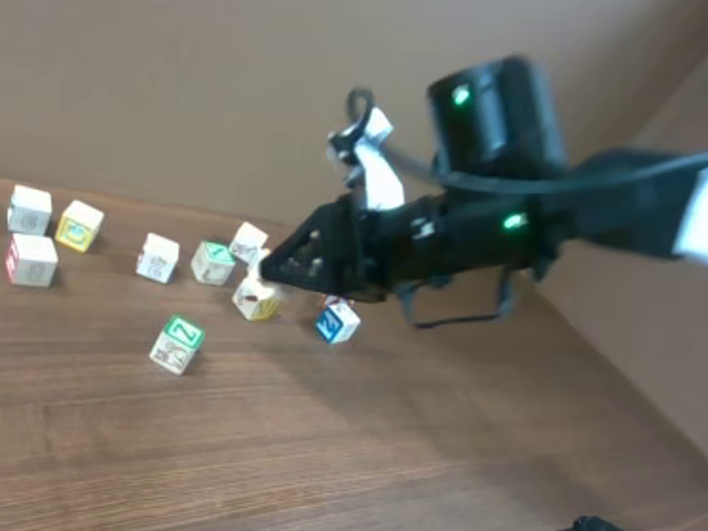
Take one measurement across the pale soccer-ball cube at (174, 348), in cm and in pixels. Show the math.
Physical size ≈ 4.1 cm
Opposite edges: (164, 365), (192, 322)
Size in the image = sqrt((192 - 164)^2 + (365 - 322)^2) = 51 px
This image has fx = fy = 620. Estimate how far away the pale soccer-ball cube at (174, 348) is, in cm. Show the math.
Distance = focal length * physical size / size in the image = 620 * 4.1 / 51 = 49.8 cm
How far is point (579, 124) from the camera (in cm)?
93.0
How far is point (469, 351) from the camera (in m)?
0.79
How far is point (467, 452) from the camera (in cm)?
61.6
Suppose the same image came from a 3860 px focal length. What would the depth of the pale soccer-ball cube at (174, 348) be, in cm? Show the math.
Distance = focal length * physical size / size in the image = 3860 * 4.1 / 51 = 310.3 cm
